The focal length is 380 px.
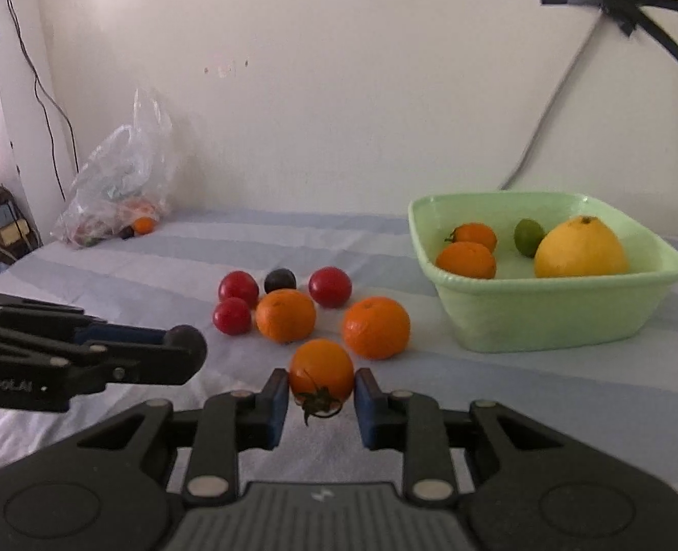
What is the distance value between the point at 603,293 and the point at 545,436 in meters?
0.126

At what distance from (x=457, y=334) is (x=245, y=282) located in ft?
0.502

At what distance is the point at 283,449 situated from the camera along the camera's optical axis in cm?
16.1

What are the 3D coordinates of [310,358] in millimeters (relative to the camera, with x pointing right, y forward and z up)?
(-11, 139, -31)

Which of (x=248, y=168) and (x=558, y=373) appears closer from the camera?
(x=558, y=373)

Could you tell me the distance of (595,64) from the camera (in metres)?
0.275

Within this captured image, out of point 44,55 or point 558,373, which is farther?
point 44,55

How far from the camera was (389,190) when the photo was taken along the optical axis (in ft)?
1.493

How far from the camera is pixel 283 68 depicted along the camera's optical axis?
432 mm

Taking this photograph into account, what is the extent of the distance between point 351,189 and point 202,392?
34.1cm

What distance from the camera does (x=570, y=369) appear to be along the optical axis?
0.571ft

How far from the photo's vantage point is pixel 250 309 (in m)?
0.275

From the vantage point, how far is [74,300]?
1.125 ft

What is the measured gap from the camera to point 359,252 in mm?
353

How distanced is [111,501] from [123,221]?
22.98 inches

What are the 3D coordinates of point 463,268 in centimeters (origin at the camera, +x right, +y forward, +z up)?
(7.7, 22.9, 0.4)
